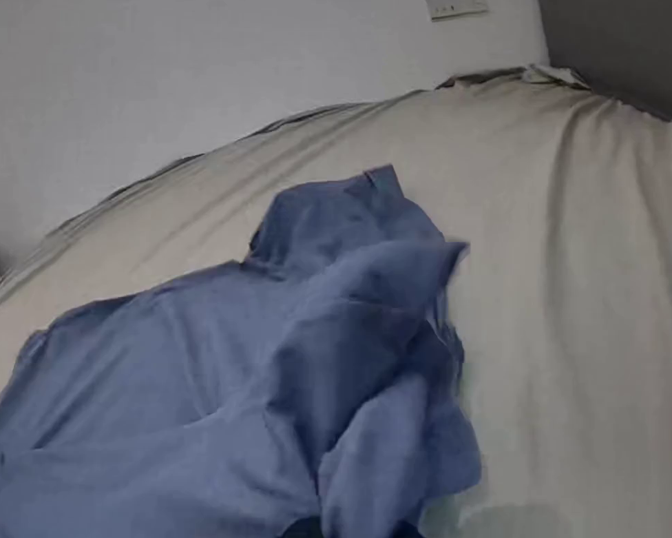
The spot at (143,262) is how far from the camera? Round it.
Around 60 cm.
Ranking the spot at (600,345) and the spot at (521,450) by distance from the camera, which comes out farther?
Probably the spot at (600,345).
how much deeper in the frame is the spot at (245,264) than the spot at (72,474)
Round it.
Just about 17 cm.
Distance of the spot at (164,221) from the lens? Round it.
74 cm or so.
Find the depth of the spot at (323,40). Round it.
I'd estimate 106 cm.
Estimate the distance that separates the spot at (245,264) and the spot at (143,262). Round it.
About 28 cm, straight-line.
